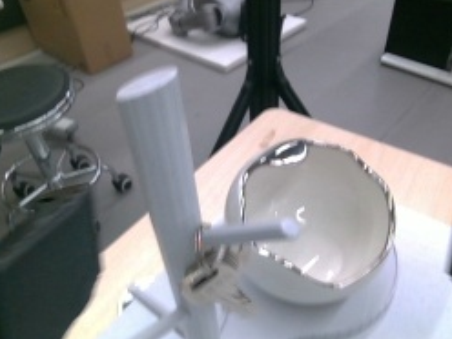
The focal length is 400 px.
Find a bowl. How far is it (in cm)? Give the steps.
Pixel: (308, 183)
Edges: (309, 141), (309, 303)
Apparent size = 303 - 141 = 162 px
Actual size ≈ 12.8 cm
Depth = focal length × actual size / apparent size = 400 × 12.8 / 162 = 31.6 cm
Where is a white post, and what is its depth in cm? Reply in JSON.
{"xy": [150, 104], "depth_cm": 11.6}
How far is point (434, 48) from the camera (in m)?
1.80
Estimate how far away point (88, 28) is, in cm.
192.6
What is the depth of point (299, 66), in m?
1.99
